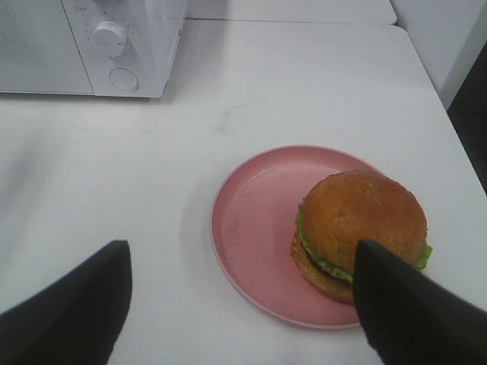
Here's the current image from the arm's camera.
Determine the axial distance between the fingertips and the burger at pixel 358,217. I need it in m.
0.162 metres
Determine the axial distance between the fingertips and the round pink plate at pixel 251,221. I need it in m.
0.259 metres
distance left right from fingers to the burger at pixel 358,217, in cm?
9.4 centimetres right
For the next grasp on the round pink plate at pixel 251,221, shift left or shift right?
right
